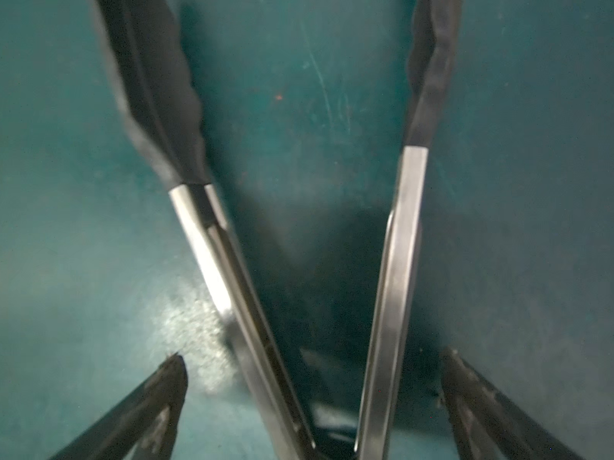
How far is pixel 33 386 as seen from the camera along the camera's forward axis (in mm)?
128

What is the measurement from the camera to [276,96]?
103 millimetres

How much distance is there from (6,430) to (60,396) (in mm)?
35

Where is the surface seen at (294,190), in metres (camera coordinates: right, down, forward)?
(-0.005, -0.015, 0.104)

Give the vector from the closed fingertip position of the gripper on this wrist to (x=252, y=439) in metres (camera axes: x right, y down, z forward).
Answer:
(-0.026, 0.035, 0.017)

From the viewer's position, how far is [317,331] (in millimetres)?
106

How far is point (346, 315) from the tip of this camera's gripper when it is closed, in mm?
23

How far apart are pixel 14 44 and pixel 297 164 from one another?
14.1 cm

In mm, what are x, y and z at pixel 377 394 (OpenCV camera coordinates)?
(23, 50, 84)

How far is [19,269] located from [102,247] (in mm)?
45

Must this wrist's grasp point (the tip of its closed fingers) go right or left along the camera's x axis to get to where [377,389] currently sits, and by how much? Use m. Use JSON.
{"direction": "right", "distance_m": 0.020}

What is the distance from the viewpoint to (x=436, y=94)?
7.8 centimetres

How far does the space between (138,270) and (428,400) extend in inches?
5.14

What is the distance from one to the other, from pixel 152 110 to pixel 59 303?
102 mm

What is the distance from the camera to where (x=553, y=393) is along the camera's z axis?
9.4cm

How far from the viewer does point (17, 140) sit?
0.121 meters

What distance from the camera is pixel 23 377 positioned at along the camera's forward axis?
12.8 cm

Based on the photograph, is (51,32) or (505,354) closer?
(505,354)

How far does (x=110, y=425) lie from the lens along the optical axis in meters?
0.074

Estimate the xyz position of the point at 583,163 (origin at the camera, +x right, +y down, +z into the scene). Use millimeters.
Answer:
(97, -22, 88)

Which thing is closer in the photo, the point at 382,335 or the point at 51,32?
the point at 382,335

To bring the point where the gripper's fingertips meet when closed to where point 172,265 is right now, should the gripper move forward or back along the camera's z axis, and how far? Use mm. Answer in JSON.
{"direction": "forward", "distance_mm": 17}

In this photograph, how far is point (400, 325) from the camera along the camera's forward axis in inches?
3.25
